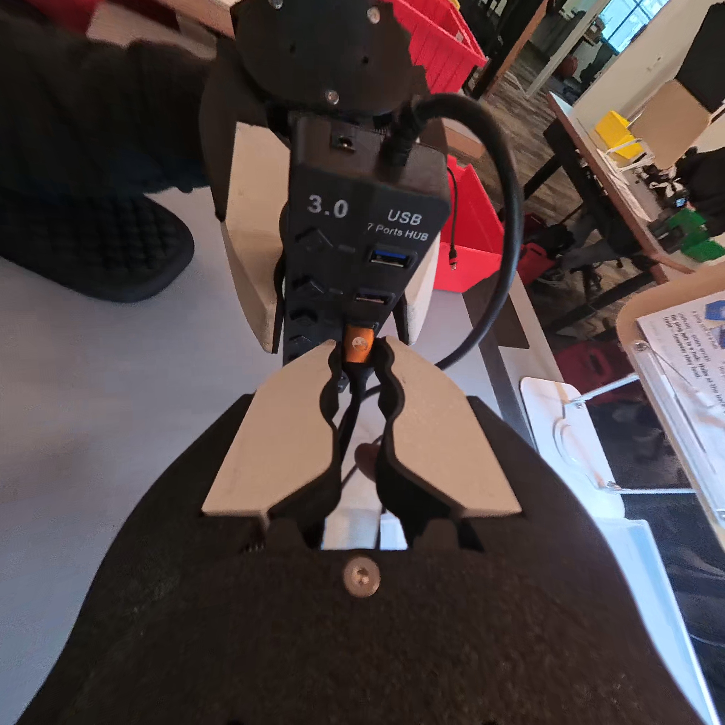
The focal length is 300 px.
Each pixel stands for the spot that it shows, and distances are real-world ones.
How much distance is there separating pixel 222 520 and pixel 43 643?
0.253 m

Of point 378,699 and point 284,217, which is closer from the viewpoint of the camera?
point 378,699

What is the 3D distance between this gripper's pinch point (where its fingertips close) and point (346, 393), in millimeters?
213

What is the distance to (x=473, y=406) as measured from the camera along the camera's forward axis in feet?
0.297

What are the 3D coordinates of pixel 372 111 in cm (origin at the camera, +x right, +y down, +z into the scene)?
(0.4, -10.7, 12.9)

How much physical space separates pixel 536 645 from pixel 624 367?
221.4 cm

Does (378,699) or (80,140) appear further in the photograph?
(80,140)

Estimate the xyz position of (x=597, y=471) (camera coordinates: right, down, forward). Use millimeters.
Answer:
(377, 174, 488)

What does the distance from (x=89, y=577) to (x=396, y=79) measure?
0.343m

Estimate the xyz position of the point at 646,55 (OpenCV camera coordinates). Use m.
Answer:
(3.268, -3.528, 3.498)

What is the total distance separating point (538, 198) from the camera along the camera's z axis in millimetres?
3082

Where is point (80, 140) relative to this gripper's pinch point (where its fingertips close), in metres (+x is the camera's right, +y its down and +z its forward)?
(-0.196, -0.147, 0.069)

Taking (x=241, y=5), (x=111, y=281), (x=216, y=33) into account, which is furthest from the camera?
(x=216, y=33)

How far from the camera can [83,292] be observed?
0.892ft

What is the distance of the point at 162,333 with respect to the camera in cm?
29.2

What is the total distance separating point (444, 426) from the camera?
83 mm

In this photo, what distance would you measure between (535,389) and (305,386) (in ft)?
1.698

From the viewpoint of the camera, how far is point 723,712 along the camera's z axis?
1.331 m

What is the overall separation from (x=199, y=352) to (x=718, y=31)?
2218mm

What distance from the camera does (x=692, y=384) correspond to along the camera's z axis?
348mm

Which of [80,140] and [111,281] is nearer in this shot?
[80,140]

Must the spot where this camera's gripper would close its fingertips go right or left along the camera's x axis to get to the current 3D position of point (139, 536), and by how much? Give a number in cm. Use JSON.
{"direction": "left", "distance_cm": 4.2}

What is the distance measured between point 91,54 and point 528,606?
335 millimetres

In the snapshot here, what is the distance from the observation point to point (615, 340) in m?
1.766

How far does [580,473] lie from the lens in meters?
0.472

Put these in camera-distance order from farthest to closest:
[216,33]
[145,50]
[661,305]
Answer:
[216,33]
[661,305]
[145,50]

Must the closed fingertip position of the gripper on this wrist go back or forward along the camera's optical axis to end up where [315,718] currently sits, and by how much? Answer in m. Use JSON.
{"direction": "back", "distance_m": 0.107}
